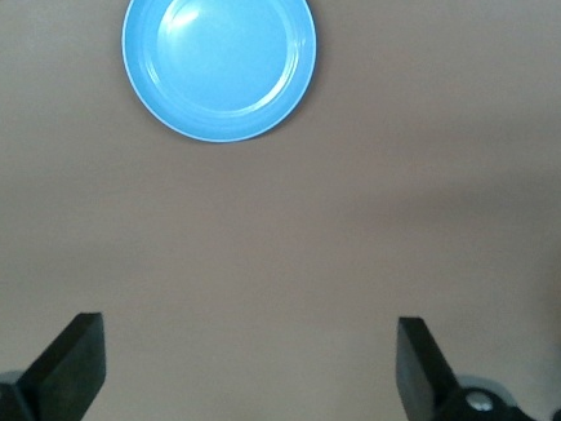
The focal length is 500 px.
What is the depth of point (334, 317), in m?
0.599
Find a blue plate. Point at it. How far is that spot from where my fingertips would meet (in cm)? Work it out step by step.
Where the fingertips would meet: pixel (255, 328), depth ≈ 16.4 cm
Blue plate: pixel (217, 34), depth ≈ 53.1 cm
Forward = object depth − fingertip depth = 53.1 − 16.4 = 36.7 cm
Right of the fingertips ≈ -6.5 cm
Down from the fingertips ≈ -17.9 cm
Distance = √(forward² + right² + down²) = √(36.7² + (-6.5)² + (-17.9)²) = 41.3 cm
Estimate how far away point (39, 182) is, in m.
0.566
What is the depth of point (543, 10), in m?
0.532
